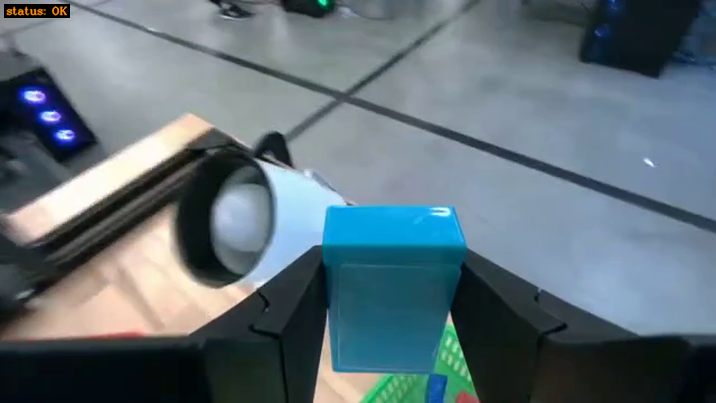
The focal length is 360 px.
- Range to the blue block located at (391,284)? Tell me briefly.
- I'd estimate 3.7 inches.
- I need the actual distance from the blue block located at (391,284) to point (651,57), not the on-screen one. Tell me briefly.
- Roughly 112.5 inches in a straight line.
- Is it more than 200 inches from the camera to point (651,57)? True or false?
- False.
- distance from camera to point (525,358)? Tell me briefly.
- Around 2.5 inches.
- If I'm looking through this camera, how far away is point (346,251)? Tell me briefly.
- 3.4 inches from the camera.
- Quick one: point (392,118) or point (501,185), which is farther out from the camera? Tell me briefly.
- Point (392,118) lies farther out.
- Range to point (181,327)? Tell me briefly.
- About 15.7 inches.
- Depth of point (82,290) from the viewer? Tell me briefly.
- It's about 17.4 inches away.
